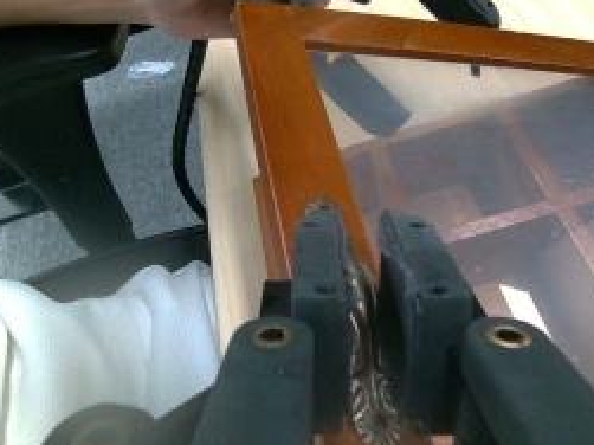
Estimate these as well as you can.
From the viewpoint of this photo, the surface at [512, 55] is 23 cm away.
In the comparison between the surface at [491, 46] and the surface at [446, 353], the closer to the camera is the surface at [446, 353].
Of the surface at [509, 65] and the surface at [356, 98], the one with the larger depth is the surface at [509, 65].
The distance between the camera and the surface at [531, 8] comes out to 37 cm.
